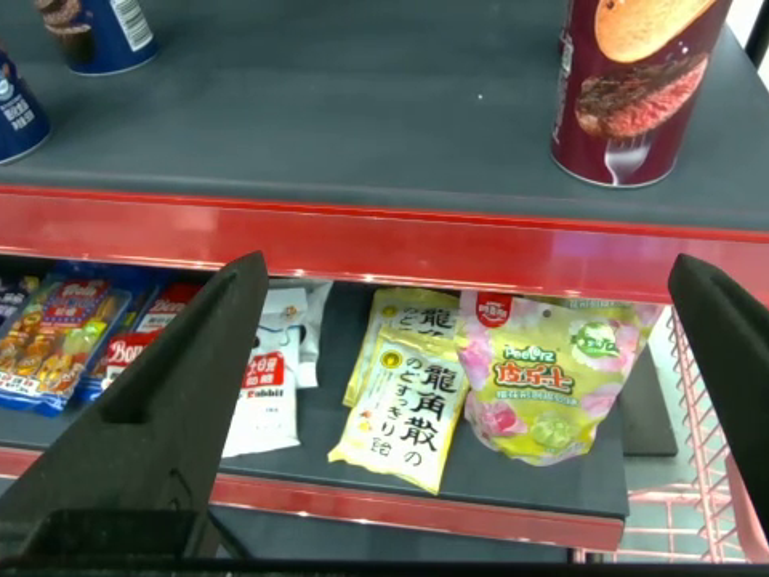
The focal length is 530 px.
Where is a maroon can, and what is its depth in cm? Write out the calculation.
Pixel: (640, 42)
Endpoints: (561, 81), (695, 96)
Apparent size = sqrt((695 - 561)^2 + (96 - 81)^2) = 135 px
Physical size ≈ 5.9 cm
Distance = focal length * physical size / apparent size = 530 * 5.9 / 135 = 23.2 cm
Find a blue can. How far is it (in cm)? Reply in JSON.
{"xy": [98, 29], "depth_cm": 35.1}
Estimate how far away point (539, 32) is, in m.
0.409
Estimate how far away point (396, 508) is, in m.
0.593
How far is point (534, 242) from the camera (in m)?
0.263
